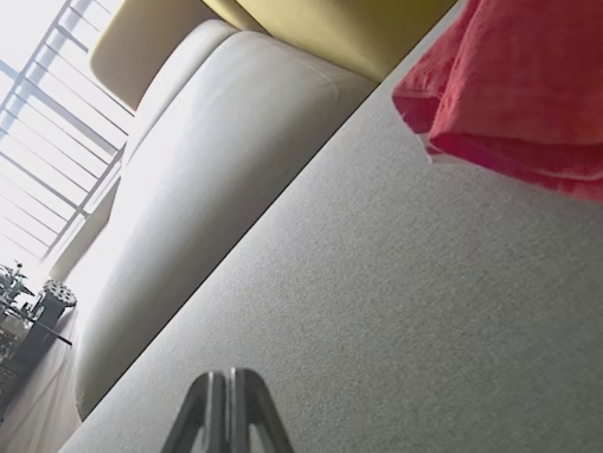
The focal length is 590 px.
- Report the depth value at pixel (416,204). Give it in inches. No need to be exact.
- 12 inches
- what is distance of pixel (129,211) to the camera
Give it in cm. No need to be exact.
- 113 centimeters
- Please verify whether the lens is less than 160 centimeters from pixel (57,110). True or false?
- false
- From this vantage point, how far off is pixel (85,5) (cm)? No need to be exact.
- 370 centimeters
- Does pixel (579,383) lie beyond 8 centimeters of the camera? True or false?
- true
